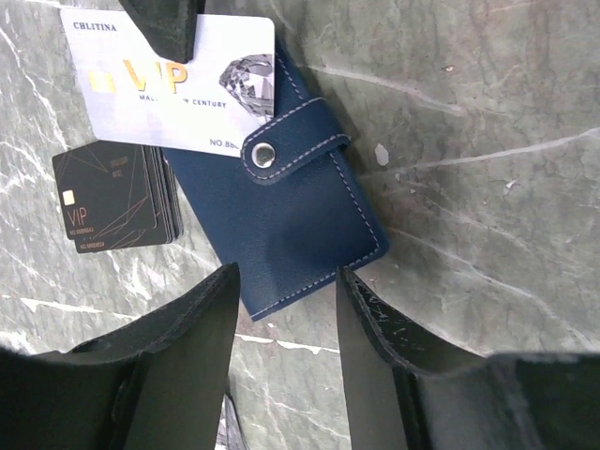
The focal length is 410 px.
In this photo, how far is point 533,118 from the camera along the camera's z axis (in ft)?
0.428

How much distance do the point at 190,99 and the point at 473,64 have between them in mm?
108

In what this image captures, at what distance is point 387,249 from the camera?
0.152 metres

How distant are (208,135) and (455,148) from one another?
100 millimetres

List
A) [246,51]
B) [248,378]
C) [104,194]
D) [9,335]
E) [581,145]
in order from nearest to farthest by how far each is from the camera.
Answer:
[581,145] < [246,51] < [248,378] < [104,194] < [9,335]

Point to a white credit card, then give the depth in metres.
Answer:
(188, 84), 0.163 metres

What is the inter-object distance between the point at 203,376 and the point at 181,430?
0.052ft

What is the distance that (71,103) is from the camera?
0.249 m

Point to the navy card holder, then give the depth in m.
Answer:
(291, 215), 0.164 m

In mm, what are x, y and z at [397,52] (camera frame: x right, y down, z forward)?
(36, -64, 149)

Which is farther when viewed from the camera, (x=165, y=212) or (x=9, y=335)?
(x=9, y=335)

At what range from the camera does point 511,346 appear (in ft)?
0.471

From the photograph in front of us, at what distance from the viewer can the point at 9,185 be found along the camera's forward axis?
300mm

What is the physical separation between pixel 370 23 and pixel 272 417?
0.611 ft

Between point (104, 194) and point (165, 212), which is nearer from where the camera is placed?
point (165, 212)

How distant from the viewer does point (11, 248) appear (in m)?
0.313

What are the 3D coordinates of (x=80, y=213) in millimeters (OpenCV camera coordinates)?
(-136, -7, 250)

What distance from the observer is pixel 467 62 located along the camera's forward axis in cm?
13.8

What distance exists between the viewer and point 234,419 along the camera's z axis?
21.5cm
